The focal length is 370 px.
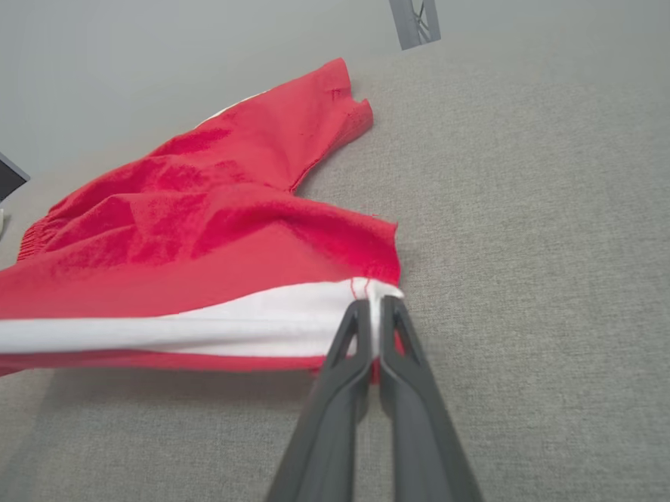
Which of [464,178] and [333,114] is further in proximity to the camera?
[333,114]

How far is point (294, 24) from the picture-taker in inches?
26.13

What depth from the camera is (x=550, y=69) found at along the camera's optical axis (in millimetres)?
270

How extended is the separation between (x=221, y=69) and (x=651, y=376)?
31.38 inches

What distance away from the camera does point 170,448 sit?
0.650ft

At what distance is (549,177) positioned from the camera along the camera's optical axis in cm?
20.2

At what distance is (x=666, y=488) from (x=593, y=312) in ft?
0.222

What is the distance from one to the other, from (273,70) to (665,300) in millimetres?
732

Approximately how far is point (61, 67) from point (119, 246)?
0.729m

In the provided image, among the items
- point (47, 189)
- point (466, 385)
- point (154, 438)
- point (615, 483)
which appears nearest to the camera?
point (615, 483)

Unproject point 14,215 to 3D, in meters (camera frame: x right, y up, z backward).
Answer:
(-0.408, 0.045, -0.507)

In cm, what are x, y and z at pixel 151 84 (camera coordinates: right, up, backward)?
(-35.7, 32.5, -77.9)

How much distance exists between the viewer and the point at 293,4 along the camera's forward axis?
25.27 inches

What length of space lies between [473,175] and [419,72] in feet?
0.534

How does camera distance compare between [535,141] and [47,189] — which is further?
[47,189]

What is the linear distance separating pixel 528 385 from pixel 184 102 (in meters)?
0.838

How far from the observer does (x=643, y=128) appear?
20.0cm

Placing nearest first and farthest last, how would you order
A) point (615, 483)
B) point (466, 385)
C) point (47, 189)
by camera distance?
1. point (615, 483)
2. point (466, 385)
3. point (47, 189)

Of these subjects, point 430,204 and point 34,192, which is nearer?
point 430,204

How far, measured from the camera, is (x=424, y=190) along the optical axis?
233 millimetres

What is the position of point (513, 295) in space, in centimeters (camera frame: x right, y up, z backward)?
(8.4, -2.1, -16.7)

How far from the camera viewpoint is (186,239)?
25.0cm

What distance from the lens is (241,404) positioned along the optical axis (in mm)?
193
